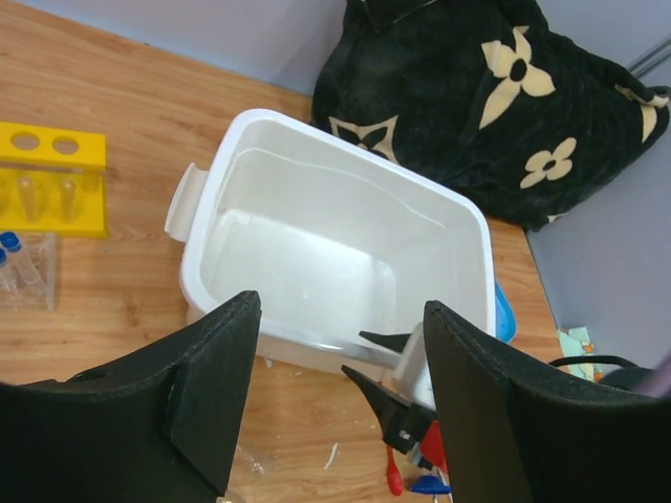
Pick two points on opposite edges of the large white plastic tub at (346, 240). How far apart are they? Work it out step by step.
Physical size ~ 25.8 cm
Edge pixels: (290, 361), (381, 158)
Size in the image = sqrt((381 - 290)**2 + (361 - 158)**2) = 222 px
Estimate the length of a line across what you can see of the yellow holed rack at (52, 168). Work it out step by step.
Physical size ~ 10.9 cm
Edge pixels: (53, 129), (53, 231)
Size in the image = 231 - 129 = 102 px
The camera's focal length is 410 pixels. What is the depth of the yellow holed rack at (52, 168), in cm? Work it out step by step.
Depth = focal length * physical size / size in the image = 410 * 10.9 / 102 = 43.8 cm
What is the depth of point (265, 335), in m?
0.356
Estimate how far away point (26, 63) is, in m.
0.508
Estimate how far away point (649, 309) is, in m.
0.770
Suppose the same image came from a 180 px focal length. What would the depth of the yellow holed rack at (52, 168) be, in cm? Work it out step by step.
Depth = focal length * physical size / size in the image = 180 * 10.9 / 102 = 19.2 cm
